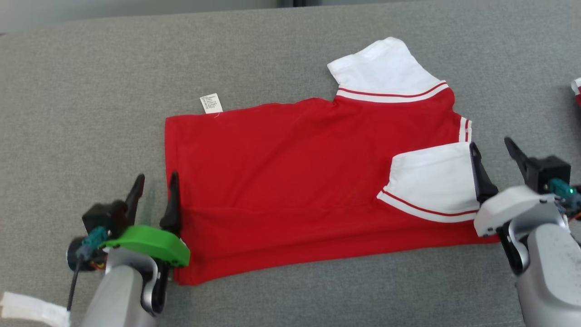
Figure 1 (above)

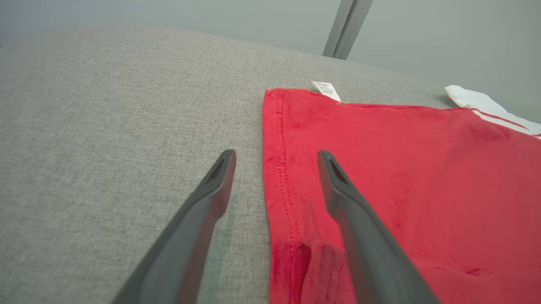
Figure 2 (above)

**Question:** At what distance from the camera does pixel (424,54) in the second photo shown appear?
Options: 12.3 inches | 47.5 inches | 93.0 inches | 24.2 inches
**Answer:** 24.2 inches

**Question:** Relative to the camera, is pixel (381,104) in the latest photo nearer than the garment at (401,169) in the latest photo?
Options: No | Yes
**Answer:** No

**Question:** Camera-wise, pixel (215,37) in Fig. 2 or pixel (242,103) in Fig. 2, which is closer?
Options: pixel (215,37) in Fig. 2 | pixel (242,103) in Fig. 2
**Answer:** pixel (242,103) in Fig. 2

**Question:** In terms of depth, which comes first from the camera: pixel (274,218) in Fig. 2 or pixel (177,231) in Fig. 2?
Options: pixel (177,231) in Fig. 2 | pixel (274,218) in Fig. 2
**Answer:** pixel (177,231) in Fig. 2

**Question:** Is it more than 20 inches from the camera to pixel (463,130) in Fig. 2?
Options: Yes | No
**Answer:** No

